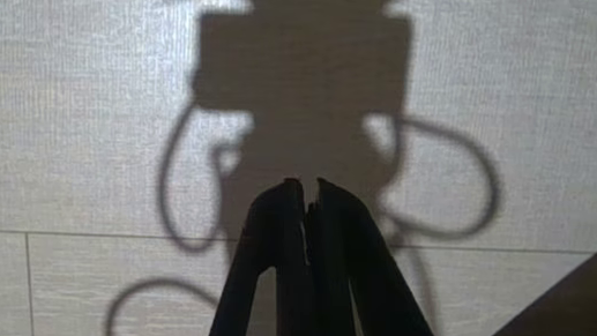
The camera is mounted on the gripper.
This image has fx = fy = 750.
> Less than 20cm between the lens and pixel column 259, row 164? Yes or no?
no
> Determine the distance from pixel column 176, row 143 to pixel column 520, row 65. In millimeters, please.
approximately 226mm
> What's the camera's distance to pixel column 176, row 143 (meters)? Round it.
approximately 0.49m
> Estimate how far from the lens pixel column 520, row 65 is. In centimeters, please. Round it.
approximately 50cm
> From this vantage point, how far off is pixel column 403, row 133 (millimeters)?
approximately 502mm
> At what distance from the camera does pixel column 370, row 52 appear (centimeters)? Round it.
approximately 49cm
